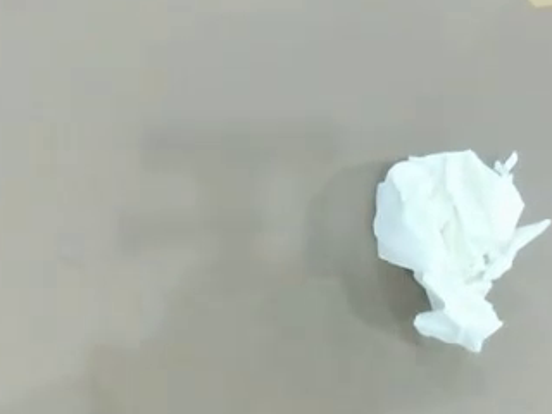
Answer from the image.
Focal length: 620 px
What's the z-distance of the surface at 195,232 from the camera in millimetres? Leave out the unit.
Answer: 262
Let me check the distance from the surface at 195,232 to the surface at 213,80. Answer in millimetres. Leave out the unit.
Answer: 65
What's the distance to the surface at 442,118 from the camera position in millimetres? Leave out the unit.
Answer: 272
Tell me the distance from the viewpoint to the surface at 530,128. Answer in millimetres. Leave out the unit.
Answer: 275
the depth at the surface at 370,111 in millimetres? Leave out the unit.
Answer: 270
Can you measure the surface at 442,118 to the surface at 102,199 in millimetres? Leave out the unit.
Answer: 152
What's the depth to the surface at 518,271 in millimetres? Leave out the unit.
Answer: 271
